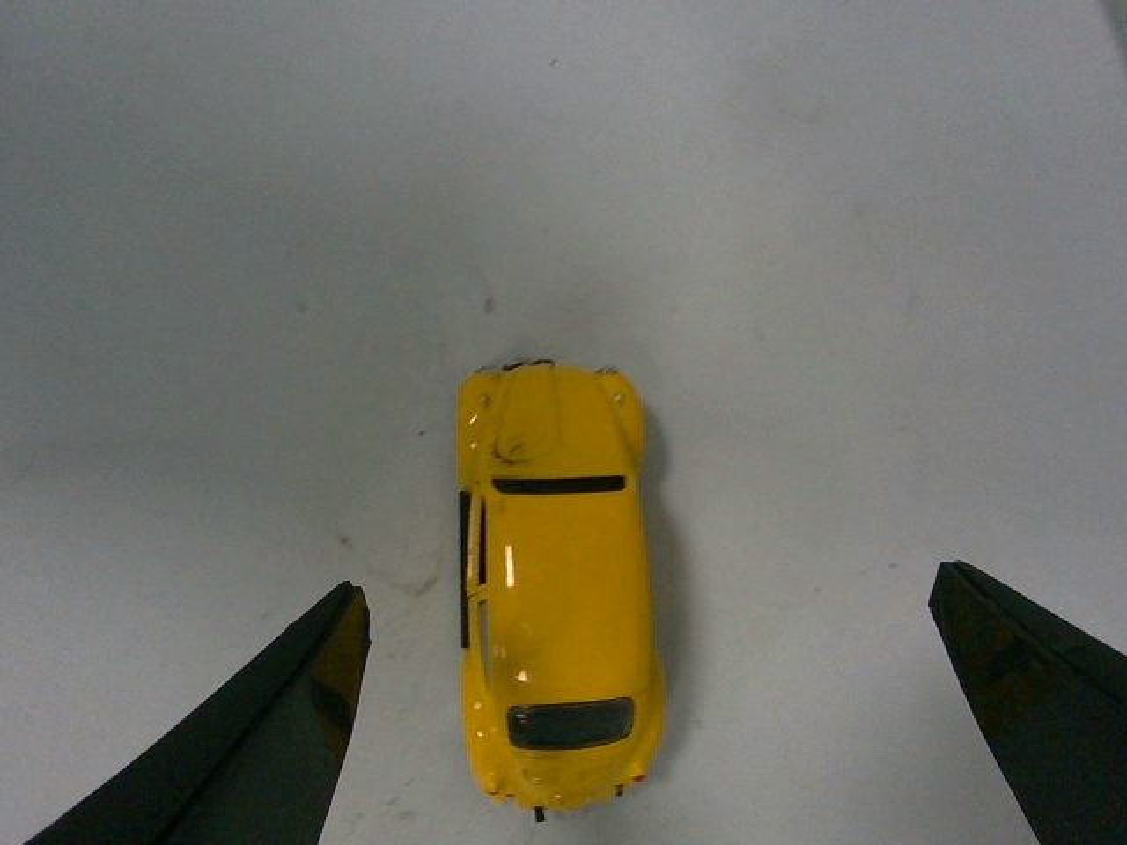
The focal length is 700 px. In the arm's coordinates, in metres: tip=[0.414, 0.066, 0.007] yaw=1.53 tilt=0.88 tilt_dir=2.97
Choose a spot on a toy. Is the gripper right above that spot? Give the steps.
Toy: at (555, 608)
Going straight down, the gripper lands at: (568, 616)
Error right in the image ≈ -0.002 m
Error up in the image ≈ 0.002 m
Image right, in the arm's axes = (cos(yaw), sin(yaw)) = (cos(1.53), sin(1.53)) = (0.041, 0.999)
Image up, in the arm's axes = (-sin(yaw), cos(yaw)) = (-0.999, 0.041)
Move = error right × image right + error up × image up = -0.002 × (0.041, 0.999) + 0.002 × (-0.999, 0.041) = (-0.002, -0.002) m
Goal = tip + move = (0.414, 0.066) + (-0.002, -0.002) = (0.412, 0.064) m
Length of the move = √((-0.002)² + (-0.002)²) = 0.003 m
Lined up (within 0.02 m)? 0.003 < 0.02, so yes
